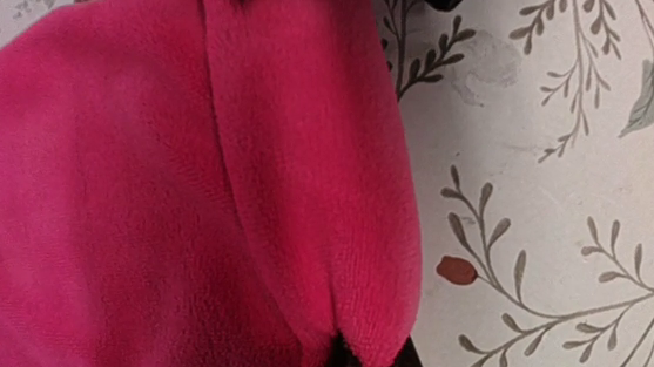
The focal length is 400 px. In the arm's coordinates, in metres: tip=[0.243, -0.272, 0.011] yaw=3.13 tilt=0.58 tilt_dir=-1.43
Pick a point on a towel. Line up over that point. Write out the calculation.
Towel: at (209, 211)
Where the gripper would land: (374, 347)
Offset right in the image ≈ -0.043 m
Offset up in the image ≈ 0.034 m
Image right, in the arm's axes = (cos(yaw), sin(yaw)) = (cos(3.13), sin(3.13)) = (-1.000, 0.012)
Image up, in the arm's axes = (-sin(yaw), cos(yaw)) = (-0.012, -1.000)
Move = offset right × image right + offset up × image up = -0.043 × (-1.000, 0.012) + 0.034 × (-0.012, -1.000) = (0.043, -0.035) m
Goal = tip + move = (0.243, -0.272) + (0.043, -0.035) = (0.286, -0.307) m
Length of the move = √(0.043² + (-0.035)²) = 0.055 m
Lined up already (within 0.02 m)? 0.055 ≥ 0.02, so no
